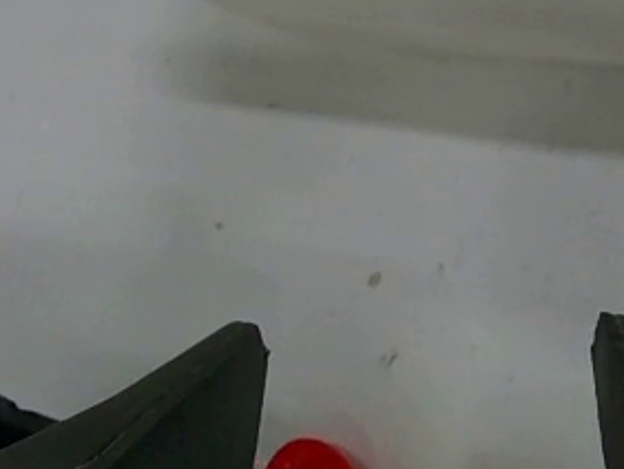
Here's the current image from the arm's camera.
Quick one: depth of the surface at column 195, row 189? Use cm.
Approximately 34.2 centimetres.
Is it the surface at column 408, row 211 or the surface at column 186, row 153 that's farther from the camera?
The surface at column 186, row 153.
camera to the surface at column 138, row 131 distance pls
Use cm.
Approximately 36.2 centimetres.
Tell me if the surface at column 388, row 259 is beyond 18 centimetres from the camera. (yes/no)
Yes.
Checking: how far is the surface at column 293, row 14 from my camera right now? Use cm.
Approximately 28.1 centimetres.
